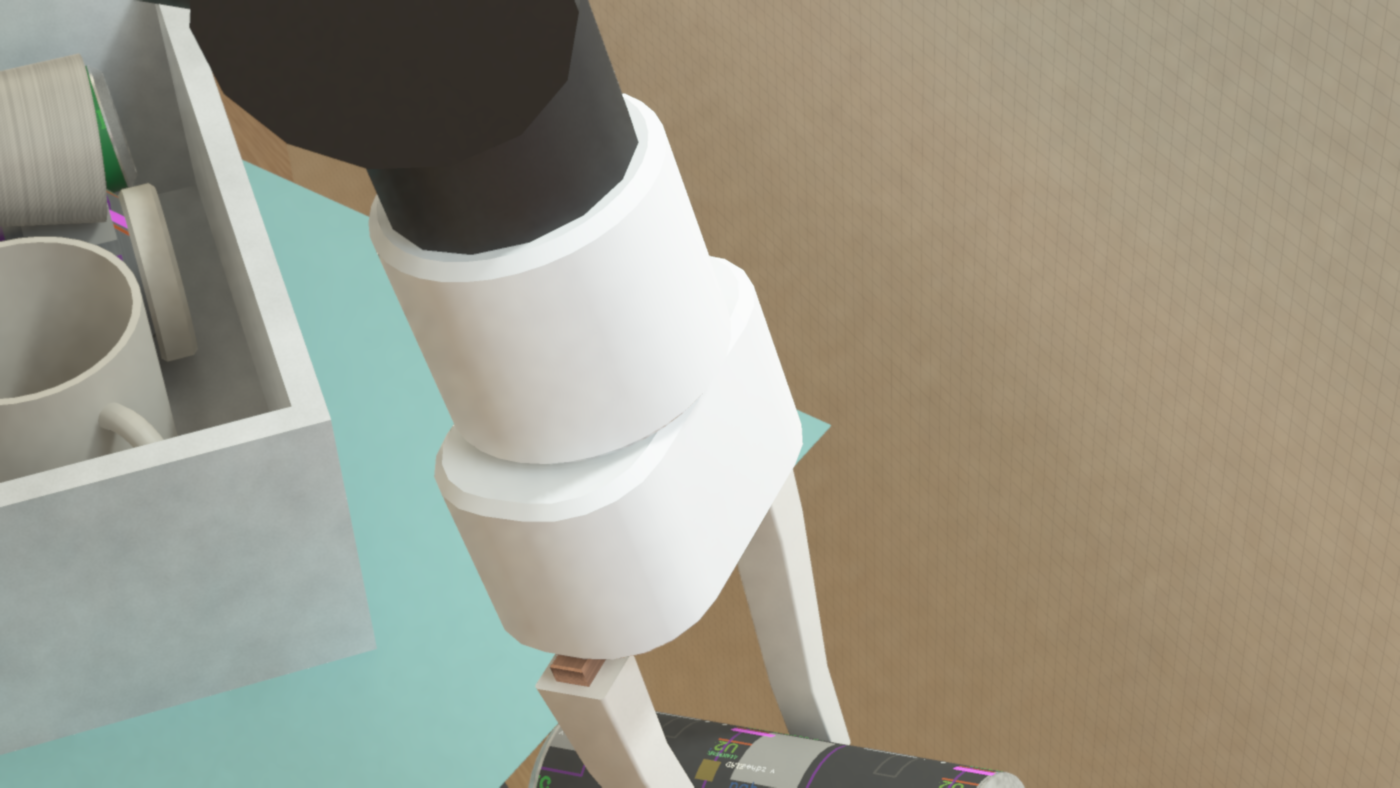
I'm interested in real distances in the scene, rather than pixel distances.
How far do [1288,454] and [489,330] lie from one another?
0.561 metres

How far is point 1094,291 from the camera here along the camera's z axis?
3.797ft

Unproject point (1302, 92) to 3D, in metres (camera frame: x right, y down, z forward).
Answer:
(0.213, -0.106, 0.971)

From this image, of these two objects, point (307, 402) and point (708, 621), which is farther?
point (708, 621)

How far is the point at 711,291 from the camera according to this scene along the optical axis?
61.9 cm

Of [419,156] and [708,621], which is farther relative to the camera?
[708,621]

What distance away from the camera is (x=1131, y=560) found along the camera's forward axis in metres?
1.227

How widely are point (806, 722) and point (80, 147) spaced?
0.428 meters

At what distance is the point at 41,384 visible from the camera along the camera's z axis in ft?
3.497

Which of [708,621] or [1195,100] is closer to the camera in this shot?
[1195,100]

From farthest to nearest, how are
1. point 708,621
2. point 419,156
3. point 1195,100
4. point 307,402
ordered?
point 708,621
point 1195,100
point 307,402
point 419,156

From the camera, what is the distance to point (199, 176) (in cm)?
116.8

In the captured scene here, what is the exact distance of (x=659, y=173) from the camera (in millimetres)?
592

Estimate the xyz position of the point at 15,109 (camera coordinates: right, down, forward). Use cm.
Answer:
(-25.7, -10.7, 103.2)

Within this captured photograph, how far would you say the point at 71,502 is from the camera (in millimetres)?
925

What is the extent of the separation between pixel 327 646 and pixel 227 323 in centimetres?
19.4

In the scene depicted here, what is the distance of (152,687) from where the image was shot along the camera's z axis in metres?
0.997

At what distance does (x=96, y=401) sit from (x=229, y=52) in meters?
0.458

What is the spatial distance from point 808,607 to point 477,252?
0.613 feet

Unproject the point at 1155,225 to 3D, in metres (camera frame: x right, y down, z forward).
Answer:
(0.181, -0.067, 1.093)

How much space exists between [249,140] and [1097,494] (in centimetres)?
159.4

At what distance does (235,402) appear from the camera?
1.116m

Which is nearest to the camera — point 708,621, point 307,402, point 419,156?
point 419,156
